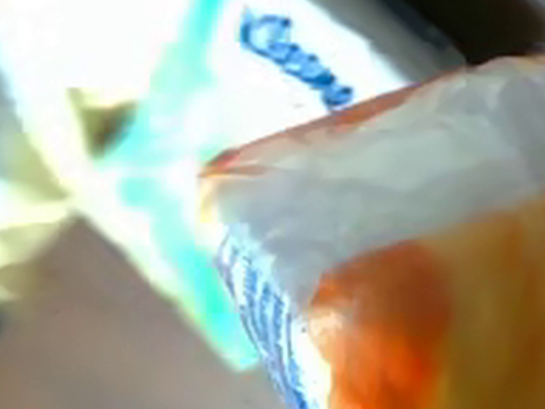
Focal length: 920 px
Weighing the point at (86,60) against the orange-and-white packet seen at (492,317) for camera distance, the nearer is the orange-and-white packet seen at (492,317).
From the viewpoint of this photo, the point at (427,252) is 68 mm away.
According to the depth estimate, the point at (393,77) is 142 mm from the camera.
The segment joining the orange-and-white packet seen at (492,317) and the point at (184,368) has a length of 176 mm.
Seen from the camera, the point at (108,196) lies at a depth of 186 mm.
